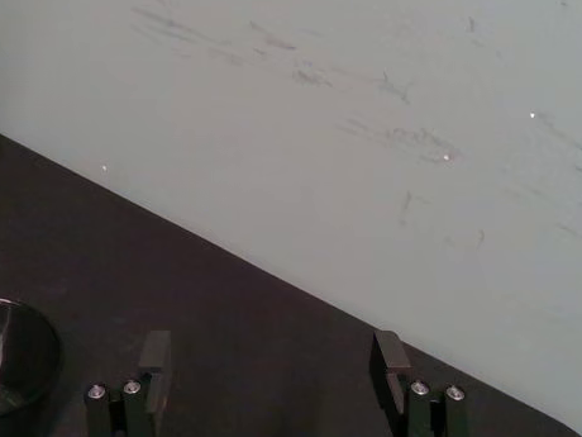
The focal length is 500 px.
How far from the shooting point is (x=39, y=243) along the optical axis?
352 mm

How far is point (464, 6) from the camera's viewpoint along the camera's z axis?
1.097 feet

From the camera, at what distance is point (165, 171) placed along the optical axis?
1.441 feet

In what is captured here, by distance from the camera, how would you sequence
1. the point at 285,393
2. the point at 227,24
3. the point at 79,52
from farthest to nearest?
the point at 79,52 → the point at 227,24 → the point at 285,393

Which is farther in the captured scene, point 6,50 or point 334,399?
point 6,50

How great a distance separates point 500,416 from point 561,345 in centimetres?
7.5

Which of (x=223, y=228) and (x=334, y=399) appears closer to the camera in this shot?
(x=334, y=399)

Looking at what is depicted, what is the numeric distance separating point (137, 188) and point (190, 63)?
5.05 inches

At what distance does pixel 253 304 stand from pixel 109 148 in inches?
7.72

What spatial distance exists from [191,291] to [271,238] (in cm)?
9.3

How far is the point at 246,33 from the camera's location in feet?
1.233

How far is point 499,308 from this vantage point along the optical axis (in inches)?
16.33

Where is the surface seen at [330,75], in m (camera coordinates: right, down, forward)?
(0.030, -0.108, 0.373)

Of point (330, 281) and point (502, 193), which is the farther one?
point (330, 281)

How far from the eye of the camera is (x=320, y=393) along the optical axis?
13.53 inches

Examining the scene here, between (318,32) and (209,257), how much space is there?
0.202m

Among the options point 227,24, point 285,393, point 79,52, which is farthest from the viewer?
point 79,52

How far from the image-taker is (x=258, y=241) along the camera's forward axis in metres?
0.443

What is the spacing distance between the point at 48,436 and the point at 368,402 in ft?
0.682

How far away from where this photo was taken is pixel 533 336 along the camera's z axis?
41.7cm

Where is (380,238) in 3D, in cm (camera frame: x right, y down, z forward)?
(7.2, 1.6, 41.5)

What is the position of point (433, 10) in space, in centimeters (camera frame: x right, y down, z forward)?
(9.7, -14.2, 34.0)

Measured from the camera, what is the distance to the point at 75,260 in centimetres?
35.3
